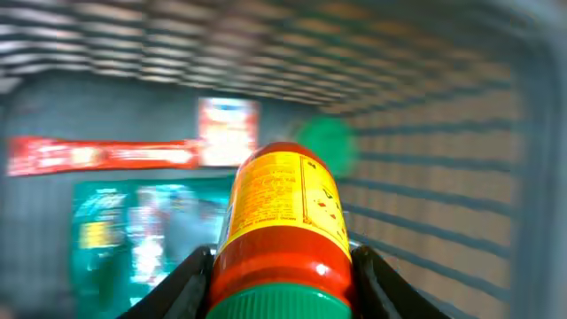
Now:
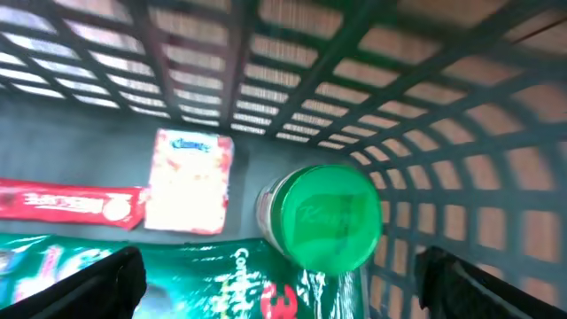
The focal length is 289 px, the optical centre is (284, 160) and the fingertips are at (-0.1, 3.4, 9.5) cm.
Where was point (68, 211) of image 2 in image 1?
[144, 160]
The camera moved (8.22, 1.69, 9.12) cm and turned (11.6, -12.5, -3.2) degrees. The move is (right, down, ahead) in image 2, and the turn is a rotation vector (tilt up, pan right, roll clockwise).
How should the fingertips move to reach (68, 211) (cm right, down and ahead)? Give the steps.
Same point in image 1: (144, 160)
Lens distortion: small
Without the rotation = (144, 160) rotated by (-11.6, 12.5, 3.2) degrees = (212, 211)
Disparity in x = 212 - 68 = 144 px
Pixels from centre = 212 - 284 = -72 px
Depth = (focal length · move right - pixels from centre · move ahead) / disparity = (289 · 8.22 - (-72) · 9.12) / 144 = (2375.58 - (-656.64)) / 144 = 3032.22 / 144 = 21.1 cm
Right of the camera ≈ -16.0 cm
Down from the camera ≈ 3.8 cm
Offset = (right, down, depth) - fingertips = (-16.0, 3.8, 21.1) - (-0.1, 3.4, 9.5) = (-15.9, 0.4, 11.6) cm
Is that point where the fingertips would close? no
